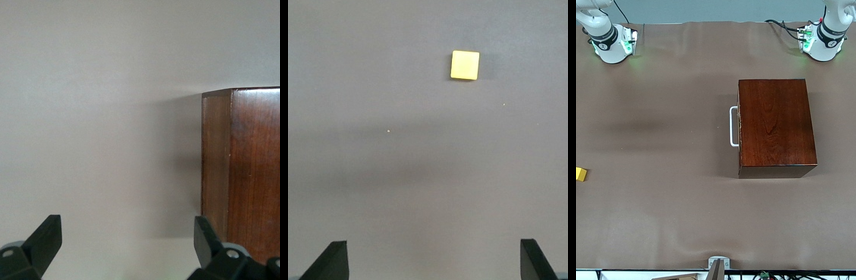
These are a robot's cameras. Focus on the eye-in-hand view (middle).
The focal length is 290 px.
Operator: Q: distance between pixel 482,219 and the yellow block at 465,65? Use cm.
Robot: 33.8 cm
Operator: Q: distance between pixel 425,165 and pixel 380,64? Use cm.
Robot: 22.8 cm
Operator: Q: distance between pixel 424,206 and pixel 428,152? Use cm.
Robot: 12.3 cm
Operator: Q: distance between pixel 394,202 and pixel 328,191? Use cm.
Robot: 15.0 cm
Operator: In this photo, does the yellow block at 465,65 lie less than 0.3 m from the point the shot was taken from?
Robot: no
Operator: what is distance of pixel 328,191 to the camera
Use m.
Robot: 0.671 m
